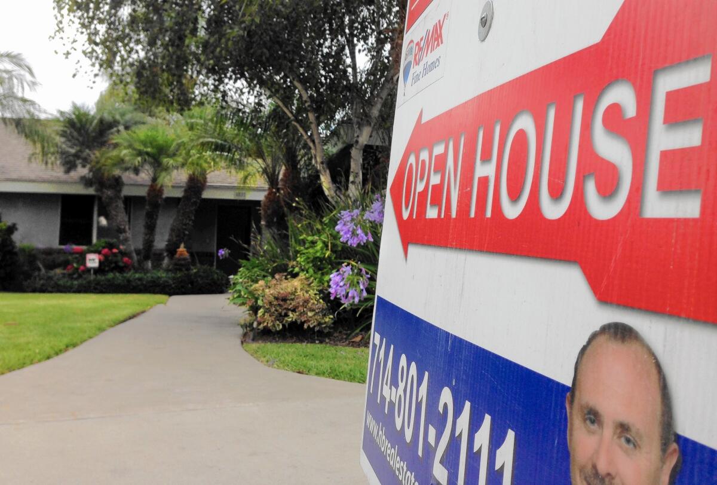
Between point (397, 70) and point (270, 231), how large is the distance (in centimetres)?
545

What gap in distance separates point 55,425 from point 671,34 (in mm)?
5697

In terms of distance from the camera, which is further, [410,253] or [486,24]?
[410,253]

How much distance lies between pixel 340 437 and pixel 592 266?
4475mm

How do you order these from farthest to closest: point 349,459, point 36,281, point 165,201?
point 165,201 > point 36,281 > point 349,459

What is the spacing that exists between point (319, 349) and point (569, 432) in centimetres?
812

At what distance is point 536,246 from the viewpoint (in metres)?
1.37

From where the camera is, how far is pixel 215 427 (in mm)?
5574

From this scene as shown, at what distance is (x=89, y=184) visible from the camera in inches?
904

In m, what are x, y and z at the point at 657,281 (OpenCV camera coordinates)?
(0.43, 0.06, 1.00)

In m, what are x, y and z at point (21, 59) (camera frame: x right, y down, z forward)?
(-10.47, -5.69, 21.55)

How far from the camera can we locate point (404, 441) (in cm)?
208

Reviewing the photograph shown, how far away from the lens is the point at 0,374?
7.63 metres

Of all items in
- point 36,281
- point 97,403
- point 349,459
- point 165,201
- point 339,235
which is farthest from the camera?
point 165,201

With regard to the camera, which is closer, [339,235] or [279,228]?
[339,235]

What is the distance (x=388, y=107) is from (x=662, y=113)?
13.2m

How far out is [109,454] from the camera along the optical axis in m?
4.91

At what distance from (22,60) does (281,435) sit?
66.4ft

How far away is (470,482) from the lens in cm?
158

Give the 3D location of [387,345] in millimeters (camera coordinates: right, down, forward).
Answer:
(103, 365, 2461)

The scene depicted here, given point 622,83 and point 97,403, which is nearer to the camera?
point 622,83

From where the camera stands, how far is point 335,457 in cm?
494

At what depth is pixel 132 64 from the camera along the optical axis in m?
11.9
